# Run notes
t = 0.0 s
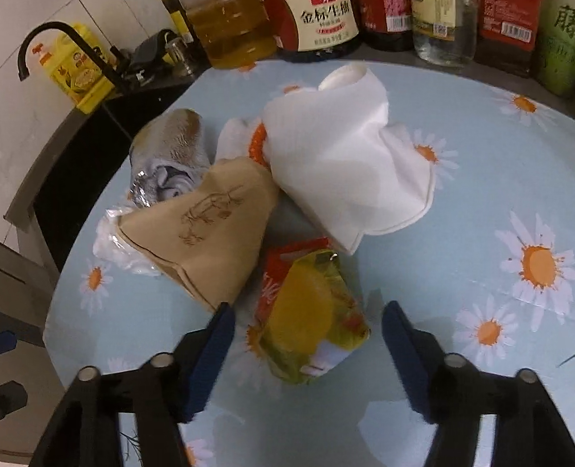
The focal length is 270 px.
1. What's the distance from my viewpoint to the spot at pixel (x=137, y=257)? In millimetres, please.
156 mm
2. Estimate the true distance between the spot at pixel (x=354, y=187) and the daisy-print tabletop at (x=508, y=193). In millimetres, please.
110 mm
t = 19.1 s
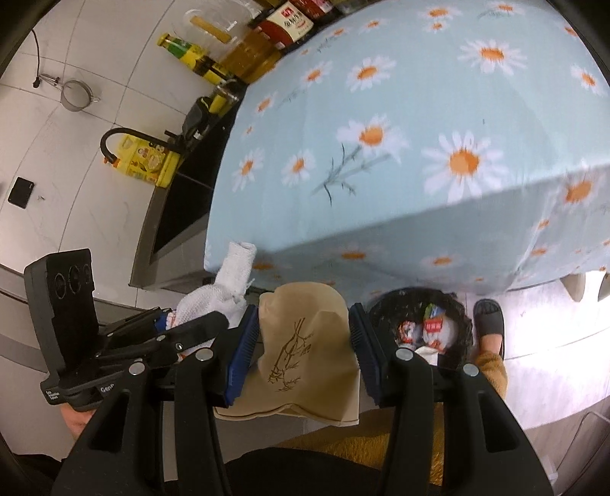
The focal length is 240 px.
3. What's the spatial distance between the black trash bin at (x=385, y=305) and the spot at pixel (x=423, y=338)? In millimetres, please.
131 mm
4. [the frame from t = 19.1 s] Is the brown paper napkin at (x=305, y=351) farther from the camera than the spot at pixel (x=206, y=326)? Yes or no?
No
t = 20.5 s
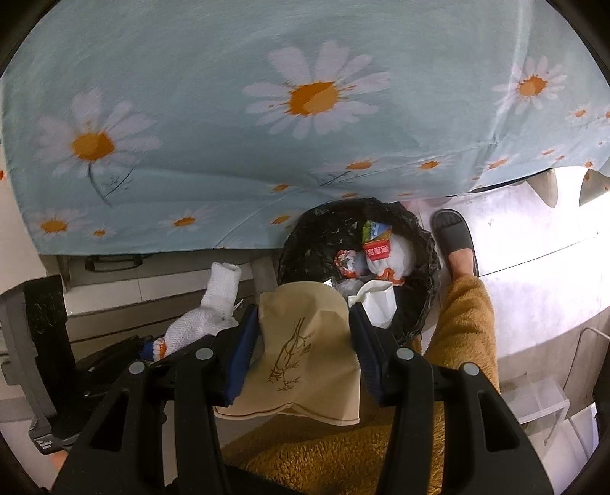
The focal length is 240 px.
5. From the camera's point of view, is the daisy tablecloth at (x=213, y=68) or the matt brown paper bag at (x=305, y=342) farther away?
The matt brown paper bag
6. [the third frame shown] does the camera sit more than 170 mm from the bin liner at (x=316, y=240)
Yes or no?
Yes
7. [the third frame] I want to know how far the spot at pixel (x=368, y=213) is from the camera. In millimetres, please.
344 mm
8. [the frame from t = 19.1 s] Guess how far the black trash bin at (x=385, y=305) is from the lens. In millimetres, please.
479 mm
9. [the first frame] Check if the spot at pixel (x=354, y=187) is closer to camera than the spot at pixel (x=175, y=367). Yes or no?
No
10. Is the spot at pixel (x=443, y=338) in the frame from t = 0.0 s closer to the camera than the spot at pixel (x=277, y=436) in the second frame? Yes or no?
Yes
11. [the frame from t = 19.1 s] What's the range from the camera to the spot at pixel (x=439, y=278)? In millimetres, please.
286 mm
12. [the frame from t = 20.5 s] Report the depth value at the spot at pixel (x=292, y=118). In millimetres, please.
95 mm
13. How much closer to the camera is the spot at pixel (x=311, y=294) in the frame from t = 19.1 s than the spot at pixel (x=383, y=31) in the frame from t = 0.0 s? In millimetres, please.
108 mm
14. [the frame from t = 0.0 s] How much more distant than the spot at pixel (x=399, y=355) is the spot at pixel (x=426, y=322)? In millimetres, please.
32 mm
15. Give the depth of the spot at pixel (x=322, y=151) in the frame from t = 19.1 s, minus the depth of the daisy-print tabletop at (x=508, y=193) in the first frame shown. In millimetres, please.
63 mm
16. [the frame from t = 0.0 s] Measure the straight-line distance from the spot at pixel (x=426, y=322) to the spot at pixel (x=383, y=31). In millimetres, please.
268 mm
